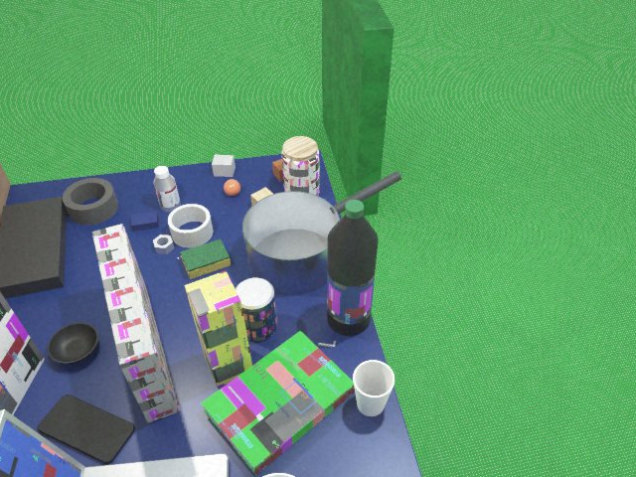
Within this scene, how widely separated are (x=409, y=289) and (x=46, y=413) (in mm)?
1556

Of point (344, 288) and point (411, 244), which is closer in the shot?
point (344, 288)

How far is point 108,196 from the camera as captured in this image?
4.417 feet

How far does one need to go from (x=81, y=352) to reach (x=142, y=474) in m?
0.287

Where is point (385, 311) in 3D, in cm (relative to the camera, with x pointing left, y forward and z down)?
(-26.6, 225.8, 28.9)

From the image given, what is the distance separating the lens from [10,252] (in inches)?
49.00

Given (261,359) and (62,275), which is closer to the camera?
(261,359)

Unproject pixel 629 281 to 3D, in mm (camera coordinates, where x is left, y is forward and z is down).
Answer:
(-1316, 2345, 183)

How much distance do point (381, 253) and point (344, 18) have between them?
97.0 cm

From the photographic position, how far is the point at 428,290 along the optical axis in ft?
7.636

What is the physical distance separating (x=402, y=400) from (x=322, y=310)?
3.164 feet

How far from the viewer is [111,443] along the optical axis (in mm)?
983

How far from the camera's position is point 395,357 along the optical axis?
2.115 metres

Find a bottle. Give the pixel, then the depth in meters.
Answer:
(351, 271), 0.989 meters

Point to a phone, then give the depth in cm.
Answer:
(86, 428), 100.2 cm

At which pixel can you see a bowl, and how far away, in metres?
(73, 343), 1.126 metres

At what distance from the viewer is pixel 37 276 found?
1199 mm

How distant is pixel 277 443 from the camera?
3.122 feet

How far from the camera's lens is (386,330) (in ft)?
7.208

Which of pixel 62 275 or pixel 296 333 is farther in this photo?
pixel 62 275
